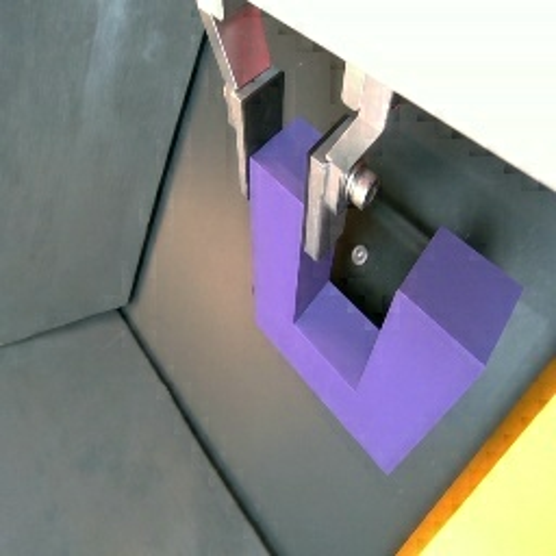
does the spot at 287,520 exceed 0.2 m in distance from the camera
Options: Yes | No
Yes

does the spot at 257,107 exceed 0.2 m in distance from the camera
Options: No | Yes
No

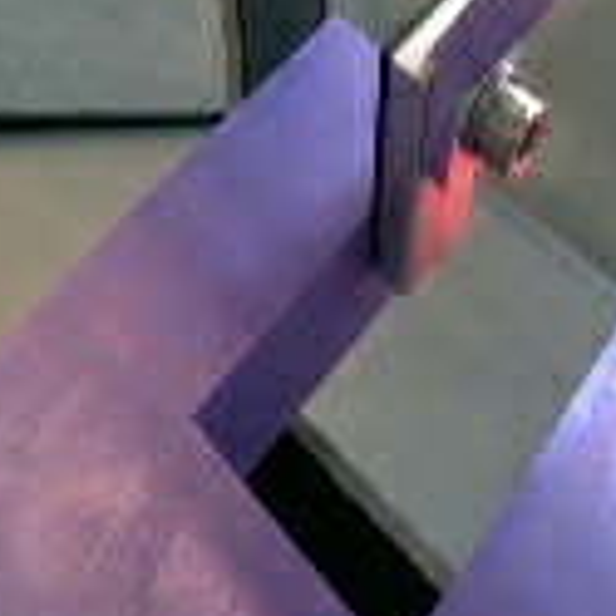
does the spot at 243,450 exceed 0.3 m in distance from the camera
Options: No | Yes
No

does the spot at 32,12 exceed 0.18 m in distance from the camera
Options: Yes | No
Yes

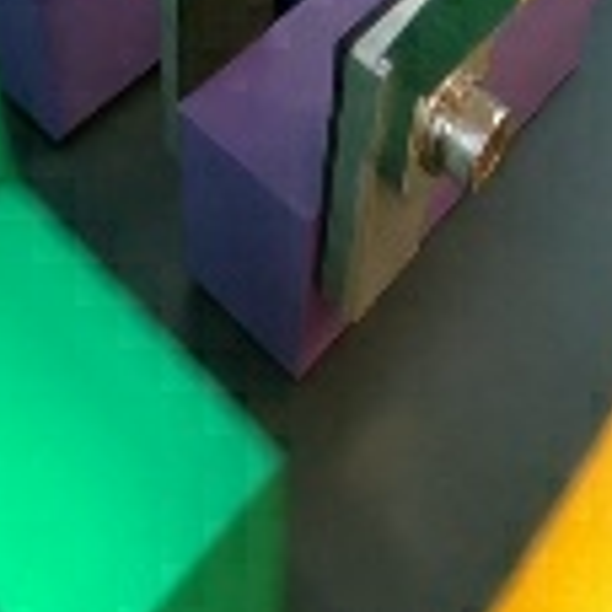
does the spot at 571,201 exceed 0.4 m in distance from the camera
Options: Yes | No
No

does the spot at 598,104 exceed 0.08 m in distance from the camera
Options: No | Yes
Yes

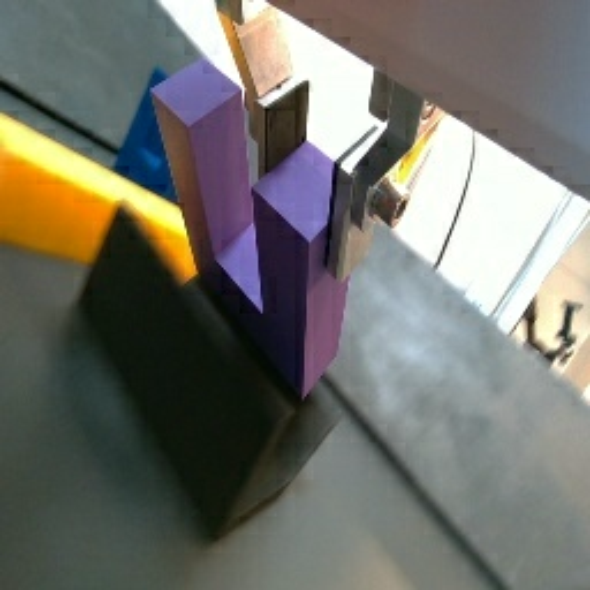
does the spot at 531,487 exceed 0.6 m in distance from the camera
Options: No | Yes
No

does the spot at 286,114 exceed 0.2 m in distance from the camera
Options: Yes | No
No

